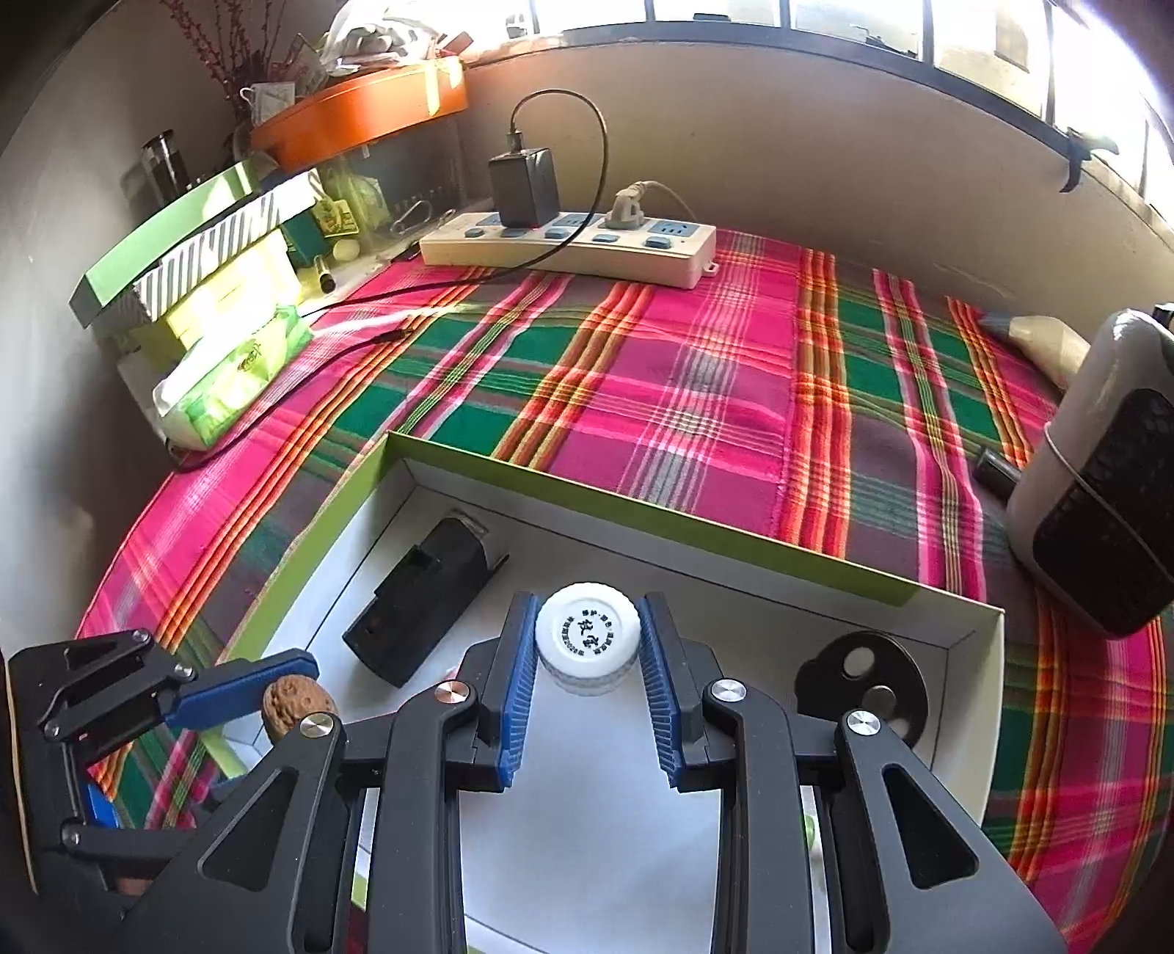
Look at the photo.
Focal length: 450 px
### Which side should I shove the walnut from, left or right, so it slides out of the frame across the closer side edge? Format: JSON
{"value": "right"}

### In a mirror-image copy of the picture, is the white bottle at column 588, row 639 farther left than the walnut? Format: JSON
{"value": "yes"}

